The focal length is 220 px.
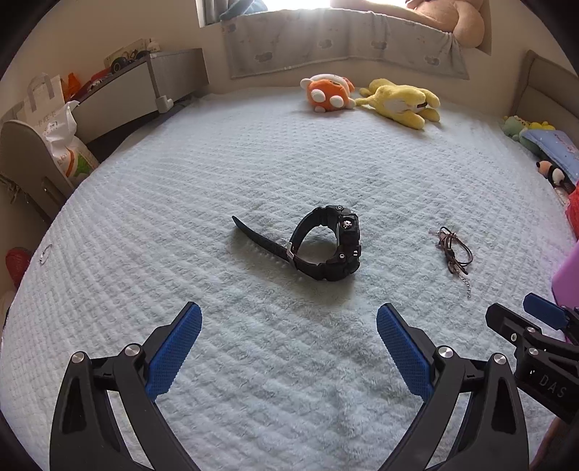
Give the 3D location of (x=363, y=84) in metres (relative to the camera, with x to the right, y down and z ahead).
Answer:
(0.326, -0.698, 0.759)

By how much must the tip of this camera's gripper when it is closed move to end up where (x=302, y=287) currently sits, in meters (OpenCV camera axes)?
(0.011, 0.004, 0.059)

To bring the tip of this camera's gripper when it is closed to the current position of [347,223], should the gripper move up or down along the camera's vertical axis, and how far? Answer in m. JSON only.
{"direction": "up", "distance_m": 0.050}

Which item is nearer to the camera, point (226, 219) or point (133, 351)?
point (133, 351)

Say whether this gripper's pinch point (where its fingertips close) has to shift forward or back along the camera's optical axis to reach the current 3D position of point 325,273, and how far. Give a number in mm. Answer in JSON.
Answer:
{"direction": "forward", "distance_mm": 54}

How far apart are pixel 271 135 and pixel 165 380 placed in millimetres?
431

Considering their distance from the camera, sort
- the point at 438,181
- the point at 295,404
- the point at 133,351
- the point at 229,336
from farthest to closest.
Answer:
1. the point at 438,181
2. the point at 229,336
3. the point at 295,404
4. the point at 133,351

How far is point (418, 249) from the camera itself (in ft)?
0.68

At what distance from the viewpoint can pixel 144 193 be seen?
31.3cm

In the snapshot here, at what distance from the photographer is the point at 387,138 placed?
38.2 centimetres

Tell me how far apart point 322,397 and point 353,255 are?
0.368ft

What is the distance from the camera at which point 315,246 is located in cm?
22.0

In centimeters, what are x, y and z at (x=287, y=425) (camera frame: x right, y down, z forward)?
(-0.2, 12.7, 11.6)

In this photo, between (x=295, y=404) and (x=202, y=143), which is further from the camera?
(x=202, y=143)

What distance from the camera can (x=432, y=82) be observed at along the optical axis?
2.248ft

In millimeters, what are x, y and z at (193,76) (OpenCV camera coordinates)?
(-391, -670, 651)

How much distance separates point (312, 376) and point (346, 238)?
0.361 feet

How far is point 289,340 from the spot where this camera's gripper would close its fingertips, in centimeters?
5.1

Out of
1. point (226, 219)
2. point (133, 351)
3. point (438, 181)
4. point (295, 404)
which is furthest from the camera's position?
point (438, 181)

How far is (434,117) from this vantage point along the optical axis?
19.04 inches

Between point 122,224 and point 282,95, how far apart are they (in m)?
0.66

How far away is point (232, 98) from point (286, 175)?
640mm

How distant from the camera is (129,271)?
21.0 centimetres

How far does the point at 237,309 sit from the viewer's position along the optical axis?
0.593ft

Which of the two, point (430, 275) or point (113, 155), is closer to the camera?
point (430, 275)

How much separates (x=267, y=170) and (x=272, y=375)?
0.27 meters

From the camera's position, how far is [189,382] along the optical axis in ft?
0.45
